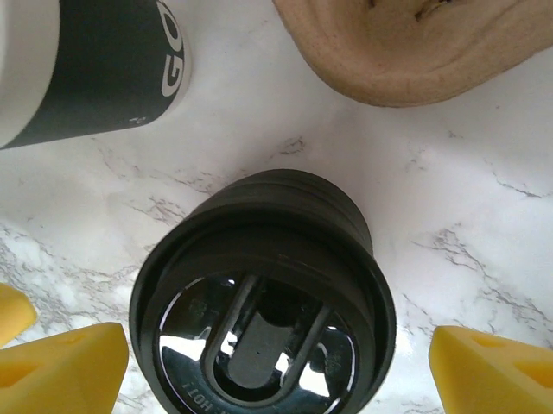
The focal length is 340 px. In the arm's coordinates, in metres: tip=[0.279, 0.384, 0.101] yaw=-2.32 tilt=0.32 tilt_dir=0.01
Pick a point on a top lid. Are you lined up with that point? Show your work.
Top lid: at (199, 315)
Where the gripper would land: (282, 332)
Error right in the picture ≈ -0.025 m
Error up in the picture ≈ 0.003 m
Picture right, in the arm's axes = (cos(yaw), sin(yaw)) = (cos(-2.32), sin(-2.32)) = (-0.681, -0.732)
Picture up, in the arm's axes = (-sin(yaw), cos(yaw)) = (0.732, -0.681)
Move = error right × picture right + error up × picture up = -0.025 × (-0.681, -0.732) + 0.003 × (0.732, -0.681) = (0.019, 0.016) m
New position = tip + move = (0.279, 0.384) + (0.019, 0.016) = (0.298, 0.400) m
Length of the move = √(0.019² + 0.016²) = 0.025 m
Lined up (within 0.02 m)? 0.025 ≥ 0.02, so no
